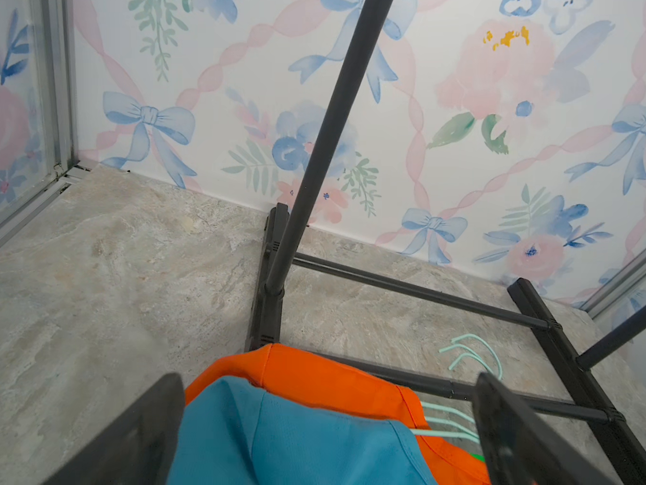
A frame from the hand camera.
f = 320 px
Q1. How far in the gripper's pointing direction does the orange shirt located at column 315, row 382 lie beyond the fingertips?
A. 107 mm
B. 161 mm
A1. A. 107 mm

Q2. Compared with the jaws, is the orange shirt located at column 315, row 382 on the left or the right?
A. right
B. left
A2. B. left

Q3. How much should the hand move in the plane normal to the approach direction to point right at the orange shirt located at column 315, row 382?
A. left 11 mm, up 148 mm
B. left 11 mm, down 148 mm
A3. B. left 11 mm, down 148 mm

